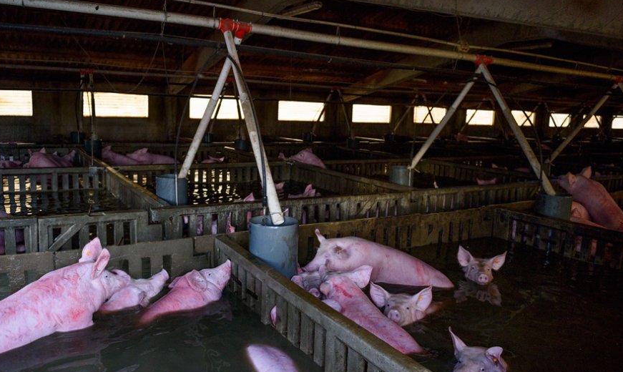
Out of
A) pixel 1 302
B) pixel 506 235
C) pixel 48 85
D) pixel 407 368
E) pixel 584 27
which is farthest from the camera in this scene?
pixel 48 85

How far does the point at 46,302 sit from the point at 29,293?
0.39 ft

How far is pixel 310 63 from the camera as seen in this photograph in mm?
15054

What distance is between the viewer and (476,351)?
2.78 meters

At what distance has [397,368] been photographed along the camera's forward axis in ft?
6.37

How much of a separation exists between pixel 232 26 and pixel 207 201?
10.5ft

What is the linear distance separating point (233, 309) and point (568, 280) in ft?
10.2

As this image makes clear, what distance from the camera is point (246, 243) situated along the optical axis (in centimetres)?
419

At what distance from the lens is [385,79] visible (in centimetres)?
1537

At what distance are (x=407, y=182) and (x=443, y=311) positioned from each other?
3500 mm

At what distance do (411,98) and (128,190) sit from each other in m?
16.7

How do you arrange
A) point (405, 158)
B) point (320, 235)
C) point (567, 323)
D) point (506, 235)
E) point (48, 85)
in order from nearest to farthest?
point (567, 323), point (320, 235), point (506, 235), point (405, 158), point (48, 85)

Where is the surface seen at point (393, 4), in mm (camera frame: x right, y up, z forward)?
(1241, 2744, 7045)

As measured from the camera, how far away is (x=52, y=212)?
233 inches

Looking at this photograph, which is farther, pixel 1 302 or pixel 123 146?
pixel 123 146

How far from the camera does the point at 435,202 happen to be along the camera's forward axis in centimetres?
575

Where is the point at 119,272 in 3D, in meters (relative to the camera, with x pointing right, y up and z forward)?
(-1.45, -0.66, 3.49)

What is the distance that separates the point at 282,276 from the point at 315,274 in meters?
0.80

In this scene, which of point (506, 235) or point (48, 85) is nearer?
point (506, 235)

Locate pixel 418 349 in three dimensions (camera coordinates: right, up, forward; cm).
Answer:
(65, -100, 288)

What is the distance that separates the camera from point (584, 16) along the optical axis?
684 cm

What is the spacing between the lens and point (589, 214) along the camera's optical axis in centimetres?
681

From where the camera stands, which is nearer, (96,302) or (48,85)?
(96,302)
